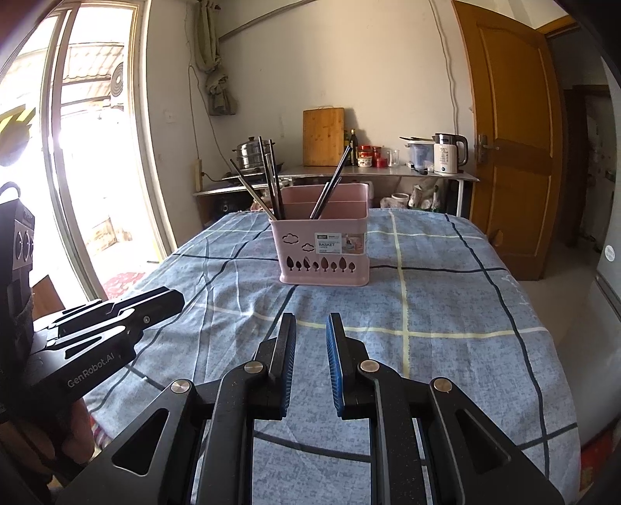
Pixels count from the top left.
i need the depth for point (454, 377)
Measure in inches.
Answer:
7.7 inches
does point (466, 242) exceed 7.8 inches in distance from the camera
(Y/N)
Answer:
Y
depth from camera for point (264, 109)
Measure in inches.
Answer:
62.6 inches
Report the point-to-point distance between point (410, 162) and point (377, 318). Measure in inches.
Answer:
59.8 inches
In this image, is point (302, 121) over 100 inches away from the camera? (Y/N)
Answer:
N
